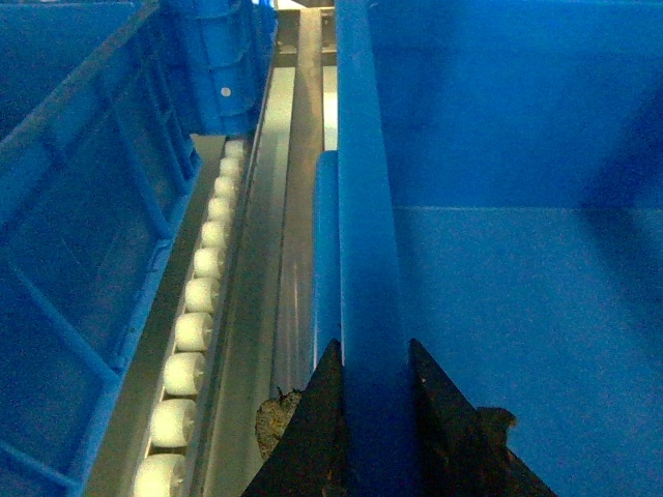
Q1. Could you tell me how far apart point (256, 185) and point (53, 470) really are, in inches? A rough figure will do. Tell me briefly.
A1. Straight-line distance, point (256, 185) to point (53, 470): 12 in.

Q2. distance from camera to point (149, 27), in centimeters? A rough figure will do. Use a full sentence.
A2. From the lens, point (149, 27) is about 34 cm away.

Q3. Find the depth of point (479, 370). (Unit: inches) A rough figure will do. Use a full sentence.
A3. The depth of point (479, 370) is 10 in.

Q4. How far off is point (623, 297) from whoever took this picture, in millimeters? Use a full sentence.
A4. The distance from the camera to point (623, 297) is 291 mm.

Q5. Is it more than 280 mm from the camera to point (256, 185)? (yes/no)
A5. yes

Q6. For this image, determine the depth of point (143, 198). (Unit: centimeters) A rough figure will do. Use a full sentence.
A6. The range from the camera to point (143, 198) is 34 cm.

